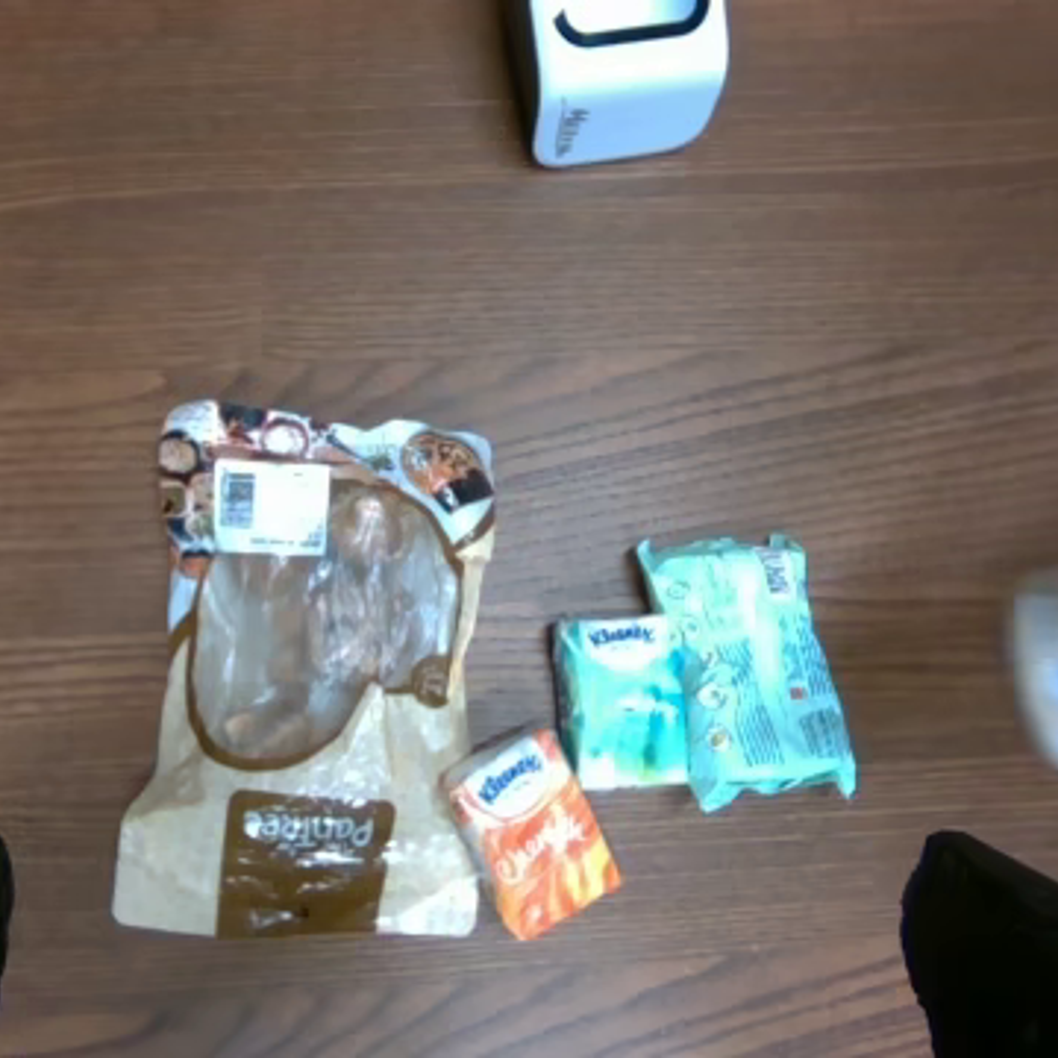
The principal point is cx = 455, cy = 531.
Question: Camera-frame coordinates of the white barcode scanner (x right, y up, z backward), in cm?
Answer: 7.4, 20.8, -42.0

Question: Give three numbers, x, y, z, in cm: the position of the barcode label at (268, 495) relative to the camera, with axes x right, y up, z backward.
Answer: -8.0, 1.6, -41.0

